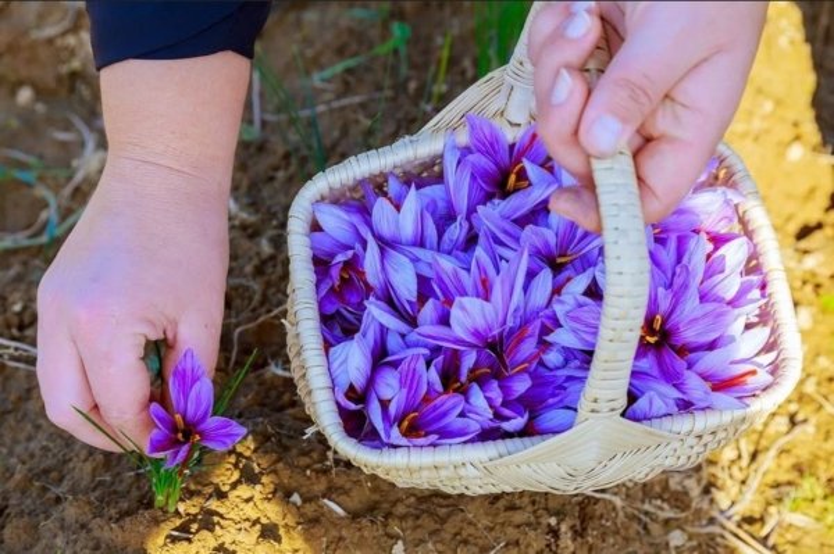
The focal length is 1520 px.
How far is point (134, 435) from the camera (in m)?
0.704
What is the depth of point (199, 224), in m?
0.730
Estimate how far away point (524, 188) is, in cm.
77.2
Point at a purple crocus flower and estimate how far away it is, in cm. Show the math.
Location: (189, 415)
Edges: (185, 461), (192, 350)
Size in pixels = sqrt((192 - 185)**2 + (461 - 350)**2) = 111 px
Physical size ~ 5.1 cm
Depth = focal length * physical size / size in pixels = 1520 * 5.1 / 111 = 69.8 cm
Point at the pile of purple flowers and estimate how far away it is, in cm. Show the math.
Location: (519, 303)
Edges: (319, 295), (756, 307)
Size in pixels = sqrt((756 - 319)**2 + (307 - 295)**2) = 437 px
Physical size ~ 20.9 cm
Depth = focal length * physical size / size in pixels = 1520 * 20.9 / 437 = 72.7 cm
